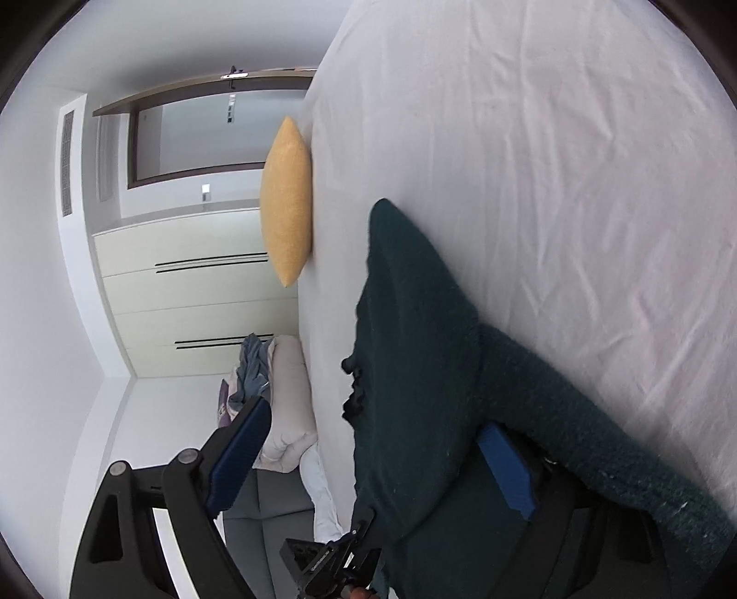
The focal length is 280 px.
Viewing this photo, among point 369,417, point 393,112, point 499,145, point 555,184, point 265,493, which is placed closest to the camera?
point 555,184

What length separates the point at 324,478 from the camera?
114.1 centimetres

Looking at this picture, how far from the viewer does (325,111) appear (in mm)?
447

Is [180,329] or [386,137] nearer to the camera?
[386,137]

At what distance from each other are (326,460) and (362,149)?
102.4 cm

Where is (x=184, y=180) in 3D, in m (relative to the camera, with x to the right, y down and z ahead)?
(-1.701, -1.249, 1.957)

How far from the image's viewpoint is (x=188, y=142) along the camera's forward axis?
7.857 ft

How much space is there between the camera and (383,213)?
0.20 metres

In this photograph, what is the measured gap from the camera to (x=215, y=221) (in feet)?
6.09

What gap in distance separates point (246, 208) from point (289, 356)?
1252 millimetres

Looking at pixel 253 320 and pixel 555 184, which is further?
pixel 253 320

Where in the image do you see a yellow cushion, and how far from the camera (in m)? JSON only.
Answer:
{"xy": [288, 203], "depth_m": 0.624}

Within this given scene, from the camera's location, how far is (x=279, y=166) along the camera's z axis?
0.60 metres

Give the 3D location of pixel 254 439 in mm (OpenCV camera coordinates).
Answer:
(-42, 44, 90)

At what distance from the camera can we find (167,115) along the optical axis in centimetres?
208.0

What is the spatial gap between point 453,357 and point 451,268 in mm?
46

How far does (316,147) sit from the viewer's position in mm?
565

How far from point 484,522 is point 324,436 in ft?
2.97
